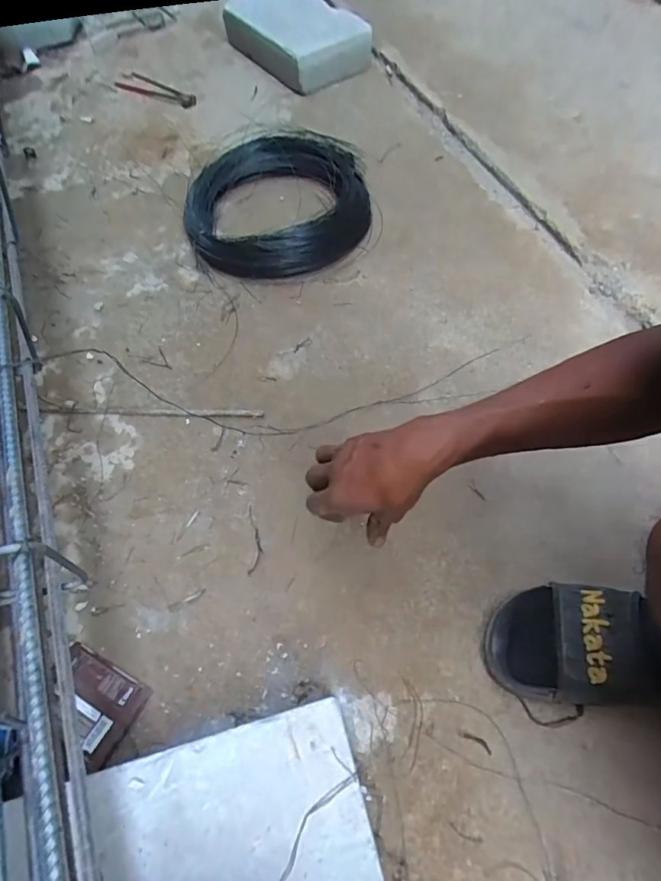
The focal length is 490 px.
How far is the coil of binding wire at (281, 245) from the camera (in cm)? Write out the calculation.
Edges: (184, 205), (371, 205)
Actual size ≈ 31.6 cm
Size in pixels = 371 - 184 = 187 px
Depth = focal length × actual size / size in pixels = 490 × 31.6 / 187 = 82.8 cm
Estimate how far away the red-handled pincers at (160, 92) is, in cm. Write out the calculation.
Edges: (116, 80), (196, 104)
Actual size ≈ 18.1 cm
Size in pixels = √((196 - 116)² + (104 - 80)²) = 84 px
Depth = focal length × actual size / size in pixels = 490 × 18.1 / 84 = 105.6 cm
